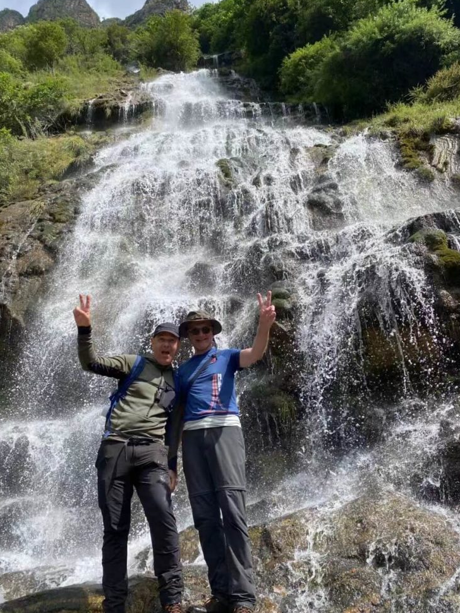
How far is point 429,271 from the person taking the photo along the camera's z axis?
640 cm

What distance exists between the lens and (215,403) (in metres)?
3.16

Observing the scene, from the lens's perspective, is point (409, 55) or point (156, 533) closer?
point (156, 533)

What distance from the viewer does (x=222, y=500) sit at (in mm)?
2895

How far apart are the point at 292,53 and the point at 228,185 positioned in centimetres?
1245

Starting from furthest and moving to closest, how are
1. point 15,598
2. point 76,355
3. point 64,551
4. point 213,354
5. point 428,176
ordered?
point 428,176 > point 76,355 > point 64,551 > point 15,598 > point 213,354

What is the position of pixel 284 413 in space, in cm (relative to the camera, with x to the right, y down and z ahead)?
(73, 144, 623)

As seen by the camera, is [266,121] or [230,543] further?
[266,121]

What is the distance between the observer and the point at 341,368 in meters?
6.35

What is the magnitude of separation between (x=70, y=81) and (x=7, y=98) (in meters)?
6.56

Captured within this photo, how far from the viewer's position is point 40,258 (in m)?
10.6

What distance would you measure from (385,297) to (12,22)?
267 ft

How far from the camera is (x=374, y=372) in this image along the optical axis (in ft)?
20.2

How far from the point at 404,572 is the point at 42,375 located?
6.78 meters

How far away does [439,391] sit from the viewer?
18.9 ft

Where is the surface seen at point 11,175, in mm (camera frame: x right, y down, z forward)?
(-6492, -3890, 13726)

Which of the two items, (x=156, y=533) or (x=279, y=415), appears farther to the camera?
(x=279, y=415)

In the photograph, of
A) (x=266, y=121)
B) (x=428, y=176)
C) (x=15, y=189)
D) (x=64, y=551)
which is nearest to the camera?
(x=64, y=551)

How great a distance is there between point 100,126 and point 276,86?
345 inches

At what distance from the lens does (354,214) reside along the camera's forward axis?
10.0 meters

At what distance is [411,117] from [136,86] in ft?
48.9

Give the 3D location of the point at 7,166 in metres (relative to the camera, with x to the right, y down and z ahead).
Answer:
(-6.69, -4.21, 13.90)

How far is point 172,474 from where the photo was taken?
3189mm
